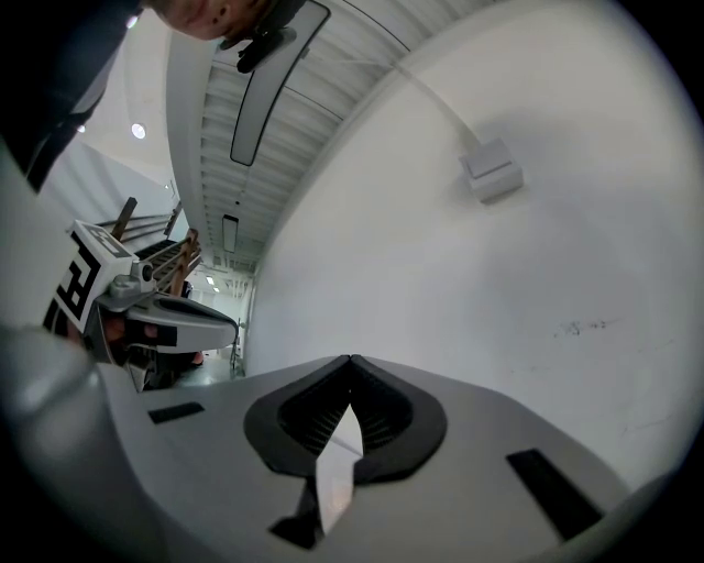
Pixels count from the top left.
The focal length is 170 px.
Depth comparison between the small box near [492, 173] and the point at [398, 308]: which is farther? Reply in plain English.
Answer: The farther one is the point at [398, 308].
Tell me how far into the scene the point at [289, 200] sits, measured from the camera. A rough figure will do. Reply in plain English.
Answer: 176 cm.
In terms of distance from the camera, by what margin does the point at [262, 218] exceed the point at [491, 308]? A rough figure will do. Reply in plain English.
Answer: 206 cm, approximately.
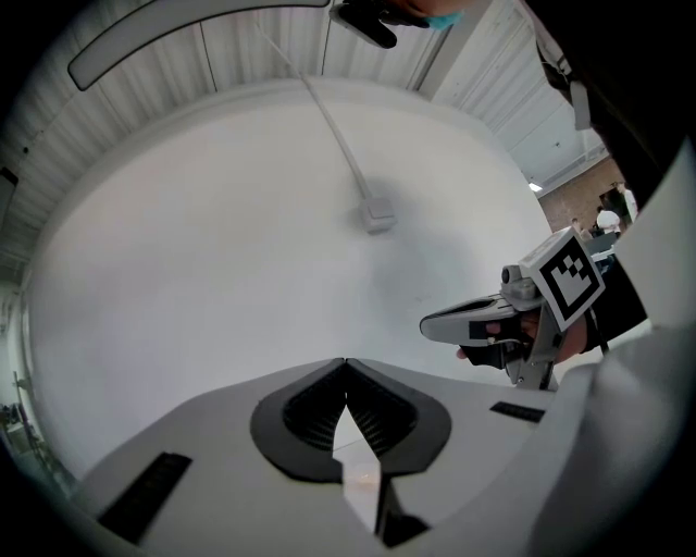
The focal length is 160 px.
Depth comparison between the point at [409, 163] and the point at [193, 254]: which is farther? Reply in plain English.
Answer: The farther one is the point at [409, 163].
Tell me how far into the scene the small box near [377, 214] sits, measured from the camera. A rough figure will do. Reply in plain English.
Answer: 41 cm.
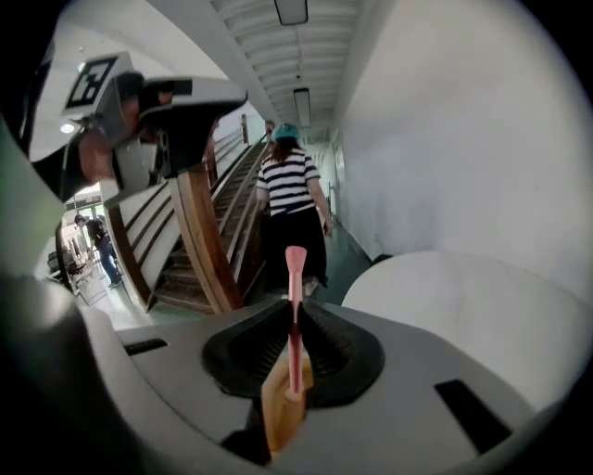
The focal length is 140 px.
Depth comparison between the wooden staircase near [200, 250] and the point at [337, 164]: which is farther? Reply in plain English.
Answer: The farther one is the point at [337, 164].
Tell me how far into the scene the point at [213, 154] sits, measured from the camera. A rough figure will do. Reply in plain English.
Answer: 261 cm.
